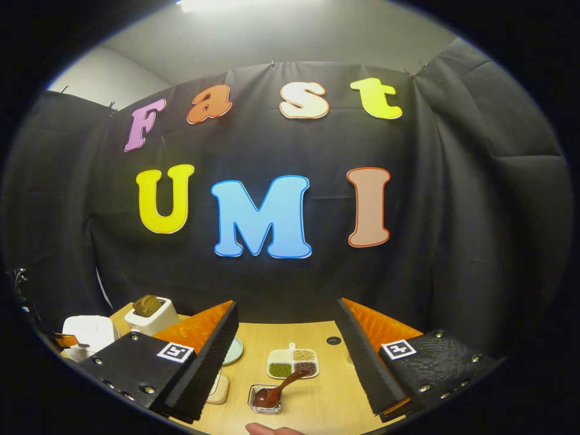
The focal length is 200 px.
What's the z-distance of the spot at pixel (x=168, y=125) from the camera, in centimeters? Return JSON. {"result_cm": 65.7}
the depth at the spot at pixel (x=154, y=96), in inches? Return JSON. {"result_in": 25.9}
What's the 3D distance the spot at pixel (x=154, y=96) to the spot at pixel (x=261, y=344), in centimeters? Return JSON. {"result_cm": 141.4}
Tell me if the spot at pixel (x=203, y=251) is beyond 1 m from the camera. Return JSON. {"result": false}
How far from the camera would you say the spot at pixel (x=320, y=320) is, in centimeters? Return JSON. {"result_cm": 63.9}
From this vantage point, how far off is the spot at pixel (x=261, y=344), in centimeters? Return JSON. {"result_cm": 52.6}
